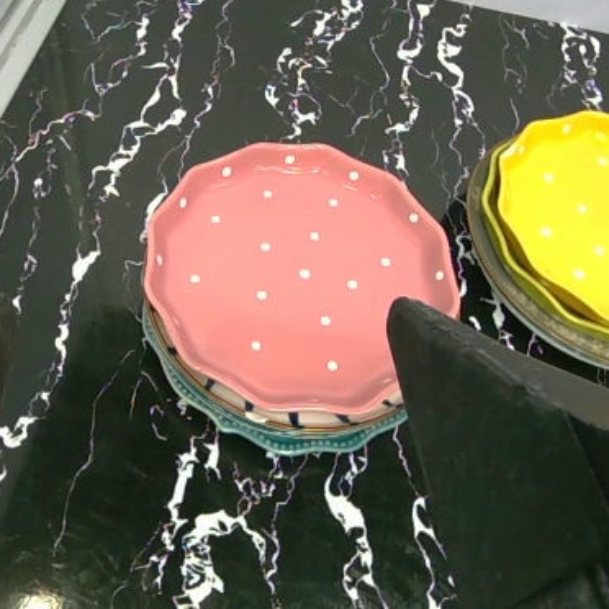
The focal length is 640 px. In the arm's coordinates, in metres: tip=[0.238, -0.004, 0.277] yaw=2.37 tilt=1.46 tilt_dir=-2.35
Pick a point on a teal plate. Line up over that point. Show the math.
Teal plate: at (280, 441)
Where the gripper would land: (177, 524)
Gap right in the image ≈ 0.059 m
Gap up in the image ≈ 0.044 m
Image right, in the arm's axes = (cos(yaw), sin(yaw)) = (cos(2.37), sin(2.37)) = (-0.717, 0.697)
Image up, in the arm's axes = (-sin(yaw), cos(yaw)) = (-0.697, -0.717)
Move = gap right × image right + gap up × image up = 0.059 × (-0.717, 0.697) + 0.044 × (-0.697, -0.717) = (-0.073, 0.010) m
Target = tip + move = (0.238, -0.004) + (-0.073, 0.010) = (0.165, 0.006) m
Length of the move = √((-0.073)² + 0.010²) = 0.074 m
Lined up to begin with (within 0.02 m)? 0.074 ≥ 0.02, so no
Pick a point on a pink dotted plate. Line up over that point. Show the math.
Pink dotted plate: at (284, 246)
Where the gripper would land: (177, 524)
Gap right in the image ≈ 0.061 m
Gap up in the image ≈ 0.163 m
Image right, in the arm's axes = (cos(yaw), sin(yaw)) = (cos(2.37), sin(2.37)) = (-0.717, 0.697)
Image up, in the arm's axes = (-sin(yaw), cos(yaw)) = (-0.697, -0.717)
Move = gap right × image right + gap up × image up = 0.061 × (-0.717, 0.697) + 0.163 × (-0.697, -0.717) = (-0.157, -0.074) m
Target = tip + move = (0.238, -0.004) + (-0.157, -0.074) = (0.081, -0.078) m
Length of the move = √((-0.157)² + (-0.074)²) = 0.174 m
Lined up to begin with (within 0.02 m)? 0.174 ≥ 0.02, so no
